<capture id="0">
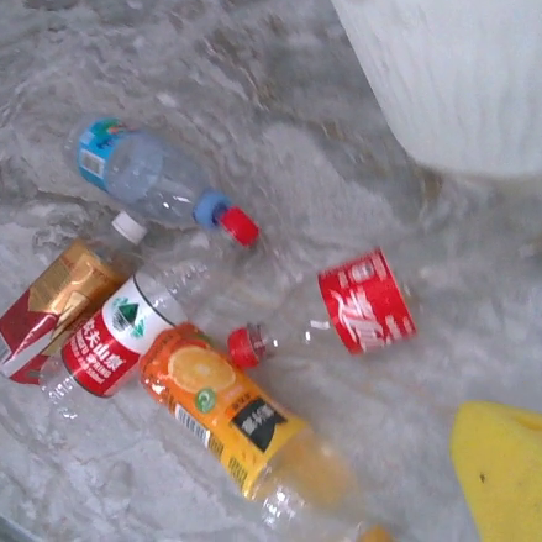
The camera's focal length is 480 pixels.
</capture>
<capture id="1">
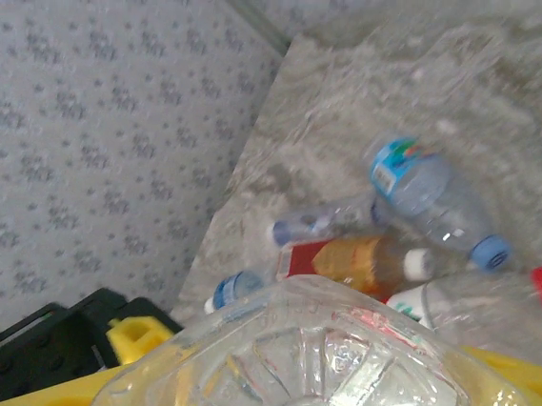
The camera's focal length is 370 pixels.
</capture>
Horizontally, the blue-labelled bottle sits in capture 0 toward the left.
